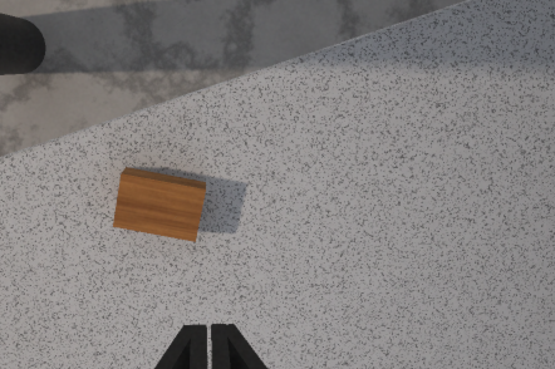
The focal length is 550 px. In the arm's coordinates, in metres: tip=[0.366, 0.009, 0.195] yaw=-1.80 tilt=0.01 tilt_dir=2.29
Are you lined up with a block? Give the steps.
Block: pixel (160, 203)
Where the gripper would land: (206, 151)
Offset right in the picture ≈ -0.028 m
Offset up in the picture ≈ -0.026 m
Picture right, in the arm's axes = (cos(yaw), sin(yaw)) = (cos(-1.80), sin(-1.80)) = (-0.227, -0.974)
Picture up, in the arm's axes = (-sin(yaw), cos(yaw)) = (0.974, -0.227)
Move = offset right × picture right + offset up × picture up = -0.028 × (-0.227, -0.974) + (-0.026) × (0.974, -0.227) = (-0.019, 0.033) m
Goal = tip + move = (0.366, 0.009) + (-0.019, 0.033) = (0.347, 0.042) m
Distance to move = √((-0.019)² + 0.033²) = 0.038 m
Lined up (within 0.02 m)? 0.038 ≥ 0.02, so no
